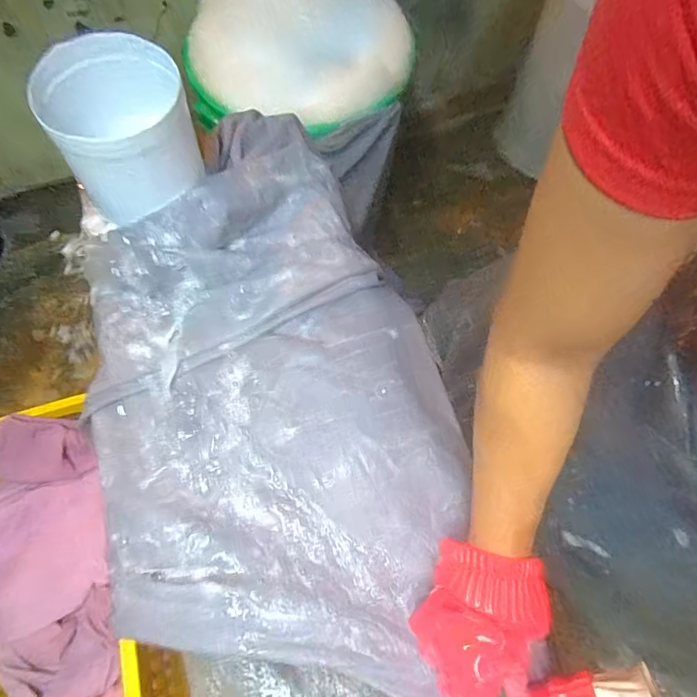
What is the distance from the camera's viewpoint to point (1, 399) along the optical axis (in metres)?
1.161

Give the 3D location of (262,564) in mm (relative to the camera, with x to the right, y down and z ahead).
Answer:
(-90, 222, 438)

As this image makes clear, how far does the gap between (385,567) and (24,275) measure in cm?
139.5

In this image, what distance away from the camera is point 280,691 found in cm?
40.3

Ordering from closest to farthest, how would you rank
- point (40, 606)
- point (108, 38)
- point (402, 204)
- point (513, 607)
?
1. point (513, 607)
2. point (108, 38)
3. point (40, 606)
4. point (402, 204)

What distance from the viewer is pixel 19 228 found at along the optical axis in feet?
4.109

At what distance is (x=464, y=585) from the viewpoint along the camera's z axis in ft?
1.293

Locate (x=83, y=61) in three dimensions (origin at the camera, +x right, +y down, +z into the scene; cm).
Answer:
(-28.7, -30.6, 48.9)

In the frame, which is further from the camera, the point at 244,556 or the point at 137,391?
the point at 137,391

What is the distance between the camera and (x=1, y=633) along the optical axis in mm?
708

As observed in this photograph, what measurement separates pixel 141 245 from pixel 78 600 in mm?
677

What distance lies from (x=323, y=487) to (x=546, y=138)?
4.380ft

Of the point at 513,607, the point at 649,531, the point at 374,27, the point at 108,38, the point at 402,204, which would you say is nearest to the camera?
the point at 513,607

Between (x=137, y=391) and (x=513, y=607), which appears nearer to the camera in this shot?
(x=513, y=607)

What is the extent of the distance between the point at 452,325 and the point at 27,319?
1112mm

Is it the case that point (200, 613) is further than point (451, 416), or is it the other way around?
point (451, 416)

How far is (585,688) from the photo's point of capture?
37.7 centimetres

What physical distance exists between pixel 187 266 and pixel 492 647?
0.504 m

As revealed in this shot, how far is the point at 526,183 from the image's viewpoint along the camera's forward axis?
139.1cm

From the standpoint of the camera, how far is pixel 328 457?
489mm

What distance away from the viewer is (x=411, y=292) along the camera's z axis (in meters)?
1.266

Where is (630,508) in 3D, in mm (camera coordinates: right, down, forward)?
(263, 152, 430)

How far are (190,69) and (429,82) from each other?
94.8 centimetres
